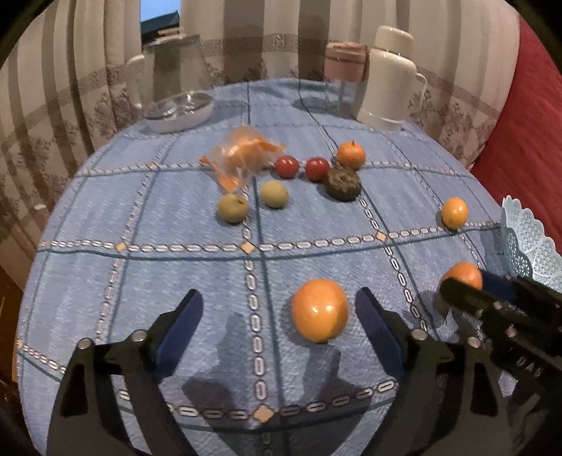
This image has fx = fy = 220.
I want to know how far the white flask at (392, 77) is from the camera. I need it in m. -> About 0.309 meters from the camera.
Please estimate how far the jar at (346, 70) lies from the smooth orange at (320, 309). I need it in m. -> roughly 0.439 meters
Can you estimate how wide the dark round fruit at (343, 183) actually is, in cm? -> 4.1 centimeters, roughly.
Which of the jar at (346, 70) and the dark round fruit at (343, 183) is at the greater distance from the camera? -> Looks like the jar.
